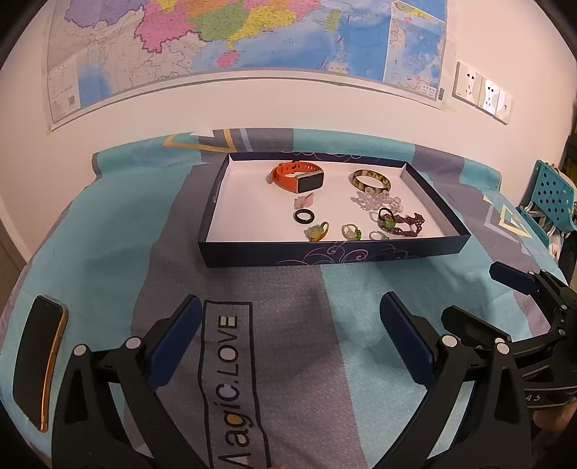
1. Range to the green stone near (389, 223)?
approx. 241 mm
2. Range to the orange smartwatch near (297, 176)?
approx. 266 mm
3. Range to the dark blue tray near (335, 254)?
approx. 193 mm
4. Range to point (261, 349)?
approx. 142 mm
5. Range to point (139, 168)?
approx. 344 mm
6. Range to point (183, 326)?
approx. 84 mm
